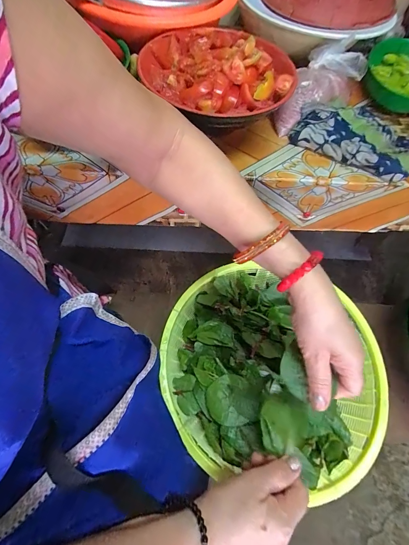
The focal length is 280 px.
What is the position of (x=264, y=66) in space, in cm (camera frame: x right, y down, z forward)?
(7.5, -25.7, 32.1)

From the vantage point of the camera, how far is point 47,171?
1.075ft

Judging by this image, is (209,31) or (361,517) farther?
(361,517)

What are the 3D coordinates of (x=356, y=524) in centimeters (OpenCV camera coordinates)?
(38.0, 62.1, 79.4)

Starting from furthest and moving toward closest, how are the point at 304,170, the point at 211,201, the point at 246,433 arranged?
1. the point at 246,433
2. the point at 304,170
3. the point at 211,201

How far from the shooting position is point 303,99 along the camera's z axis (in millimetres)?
361

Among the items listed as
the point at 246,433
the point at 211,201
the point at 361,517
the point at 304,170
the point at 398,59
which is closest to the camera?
the point at 211,201

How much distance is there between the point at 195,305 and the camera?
472mm

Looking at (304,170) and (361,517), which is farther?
(361,517)

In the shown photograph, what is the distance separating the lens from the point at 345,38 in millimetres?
368

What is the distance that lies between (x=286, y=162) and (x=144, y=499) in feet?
1.318

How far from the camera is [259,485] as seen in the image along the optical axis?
0.292 metres

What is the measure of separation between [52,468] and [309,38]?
23.69 inches

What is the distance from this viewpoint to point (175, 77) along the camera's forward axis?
13.13 inches

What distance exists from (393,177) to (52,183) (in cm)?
44.0

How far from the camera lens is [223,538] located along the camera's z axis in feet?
0.876

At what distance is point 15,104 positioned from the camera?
153 mm

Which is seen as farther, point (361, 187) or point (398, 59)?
point (398, 59)

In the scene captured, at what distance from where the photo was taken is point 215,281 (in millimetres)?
469

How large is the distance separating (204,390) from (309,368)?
0.187m

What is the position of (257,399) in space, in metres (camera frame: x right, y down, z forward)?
(0.071, 0.166, 0.403)

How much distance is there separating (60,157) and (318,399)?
1.317 ft

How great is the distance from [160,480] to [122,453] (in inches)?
2.56
